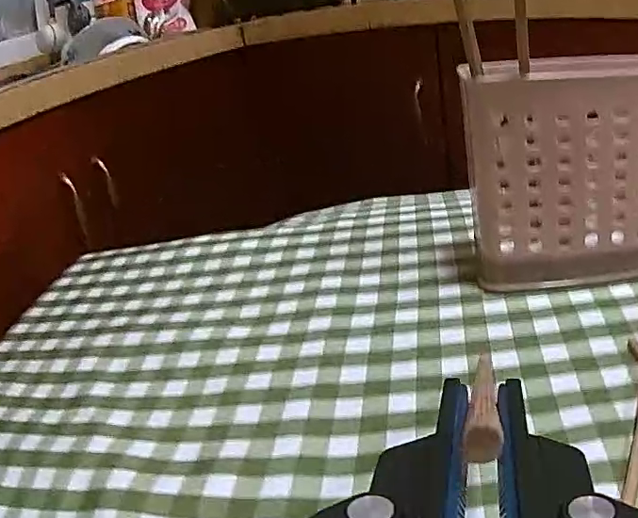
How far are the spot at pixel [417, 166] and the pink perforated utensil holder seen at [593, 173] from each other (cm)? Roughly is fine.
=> 58 centimeters
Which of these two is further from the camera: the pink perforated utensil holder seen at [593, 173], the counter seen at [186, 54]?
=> The counter
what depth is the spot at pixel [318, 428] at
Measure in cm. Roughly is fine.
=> 30 centimeters
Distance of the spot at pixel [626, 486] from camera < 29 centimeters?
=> Yes
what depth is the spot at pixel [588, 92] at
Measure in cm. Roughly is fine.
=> 31 centimeters
